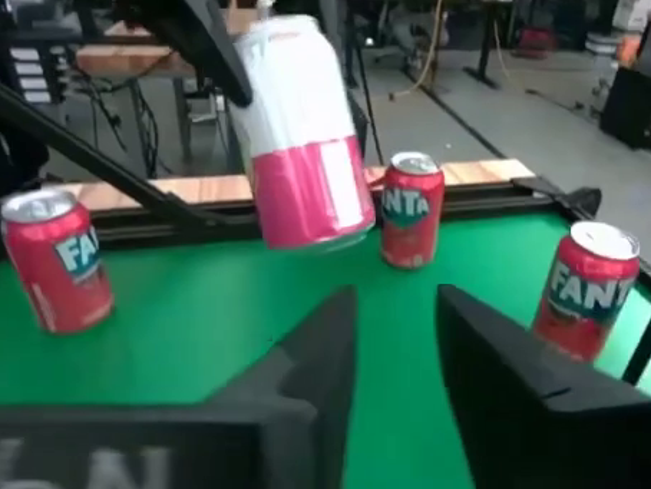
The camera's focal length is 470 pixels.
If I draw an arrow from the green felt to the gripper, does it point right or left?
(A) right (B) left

A

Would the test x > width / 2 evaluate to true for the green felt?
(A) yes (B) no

B

